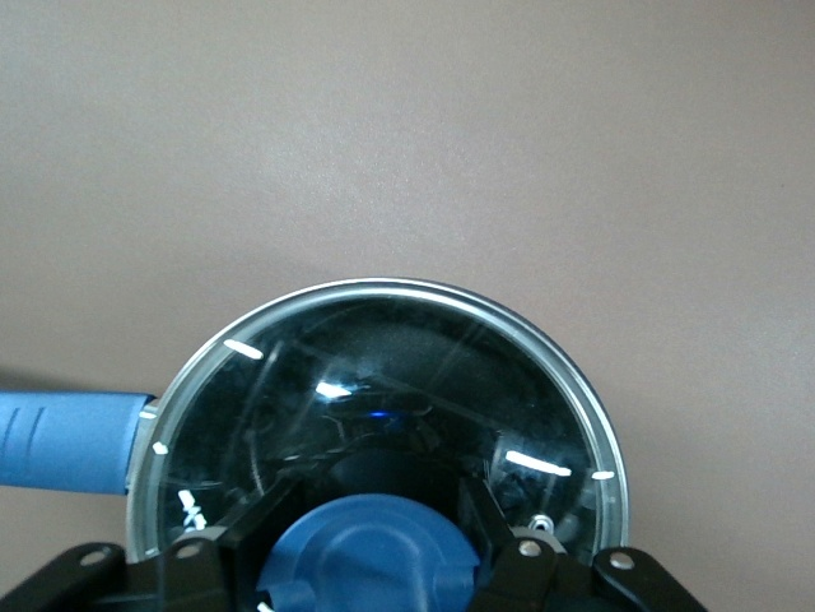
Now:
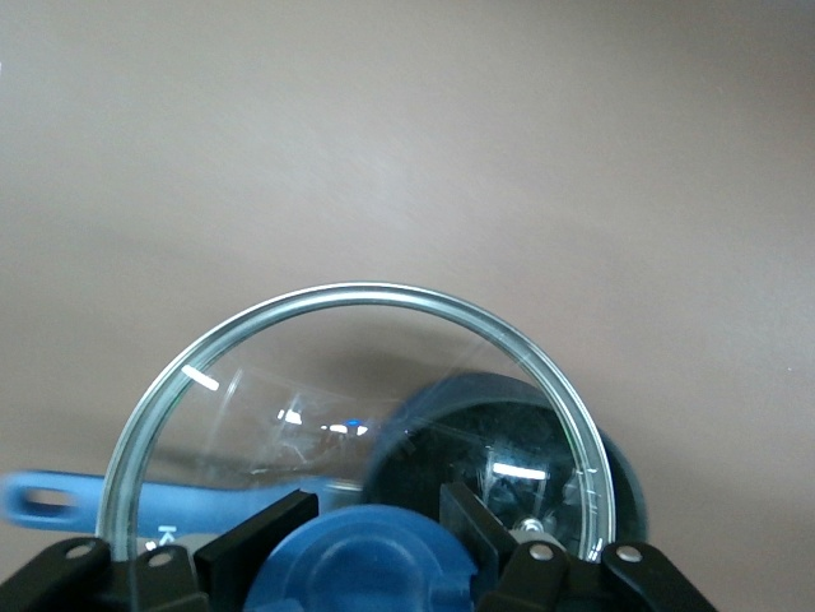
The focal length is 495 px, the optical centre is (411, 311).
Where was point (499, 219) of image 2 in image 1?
[446, 91]
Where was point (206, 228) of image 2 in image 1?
[50, 72]
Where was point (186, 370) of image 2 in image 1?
moved
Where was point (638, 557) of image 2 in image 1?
on the gripper
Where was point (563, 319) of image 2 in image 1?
[525, 235]
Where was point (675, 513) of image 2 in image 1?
[667, 525]
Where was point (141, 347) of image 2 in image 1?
out of view
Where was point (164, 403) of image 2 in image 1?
moved
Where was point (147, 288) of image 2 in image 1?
out of view
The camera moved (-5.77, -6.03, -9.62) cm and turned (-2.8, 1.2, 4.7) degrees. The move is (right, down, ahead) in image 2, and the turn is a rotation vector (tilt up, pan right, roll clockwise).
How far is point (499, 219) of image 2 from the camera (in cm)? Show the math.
Match in image 1: (446, 91)
Lens distortion: small
With the camera's turn undone = (446, 91) rotated by (2.8, -1.2, -4.7) degrees = (417, 60)
Shift in y = 60 - 219 = -159 px
Pixels from centre = 60 - 311 = -251 px
Depth = (focal length * move down - pixels from centre * move ahead) / shift = (495 * (-6.03) - (-251) * (-9.62)) / (-159) = (-2984.85 - 2414.62) / (-159) = -5399.47 / (-159) = 34.0 cm
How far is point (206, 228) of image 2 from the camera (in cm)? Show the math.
Match in image 1: (50, 72)
Lens distortion: small
With the camera's turn undone = (50, 72) rotated by (2.8, -1.2, -4.7) degrees = (5, 70)
Shift in x = 5 - 206 = -201 px
Pixels from centre = 5 - 411 = -406 px
Depth = (focal length * move right - pixels from centre * move ahead) / shift = (495 * (-5.77) - (-406) * (-9.62)) / (-201) = (-2856.15 - 3905.72) / (-201) = -6761.87 / (-201) = 33.6 cm
